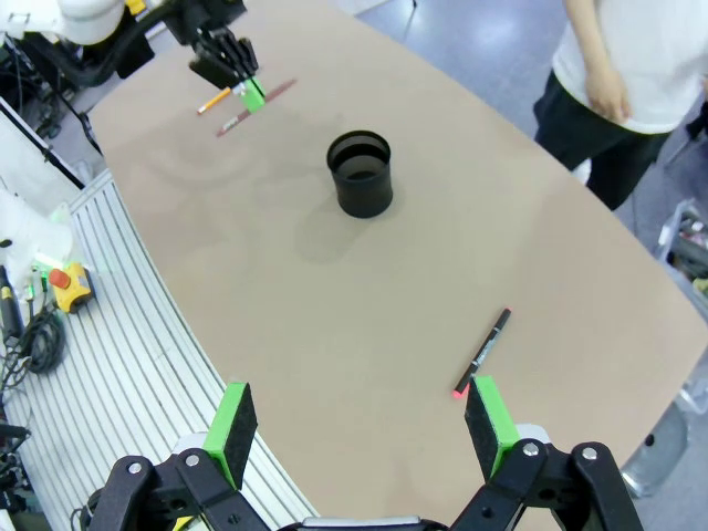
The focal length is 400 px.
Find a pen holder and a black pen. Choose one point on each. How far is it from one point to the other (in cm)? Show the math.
Pen holder: pixel (360, 155), depth ~ 55.1 cm
Black pen: pixel (507, 312), depth ~ 49.7 cm
Difference across the image ~ 28.9 cm
Depth difference = 55.1 - 49.7 = 5.4 cm
Straight-line distance = sqrt(difference across the image**2 + depth difference**2) = sqrt(28.9**2 + 5.4**2) = 29.4 cm
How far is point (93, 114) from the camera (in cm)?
75.1
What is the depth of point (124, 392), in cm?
66.0
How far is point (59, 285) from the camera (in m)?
0.659
